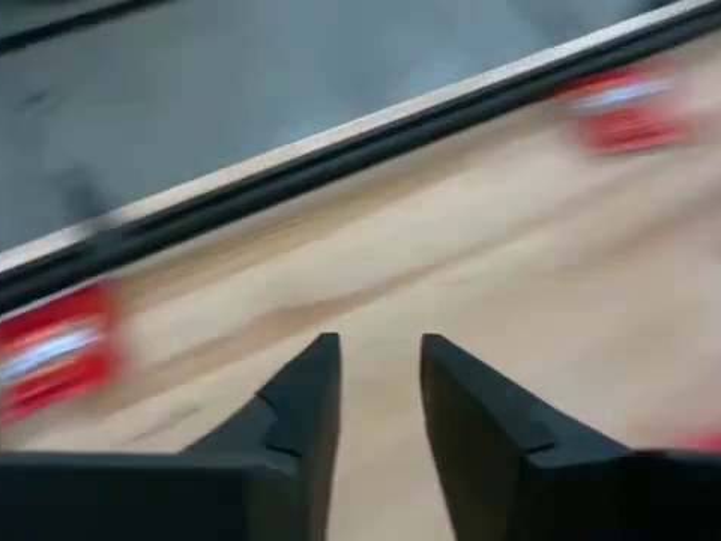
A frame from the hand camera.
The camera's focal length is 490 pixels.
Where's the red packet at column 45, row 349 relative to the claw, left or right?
left
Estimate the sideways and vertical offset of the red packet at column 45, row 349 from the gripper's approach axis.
left 0.201 m, then down 0.096 m
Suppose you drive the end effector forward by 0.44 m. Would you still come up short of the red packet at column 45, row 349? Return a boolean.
false
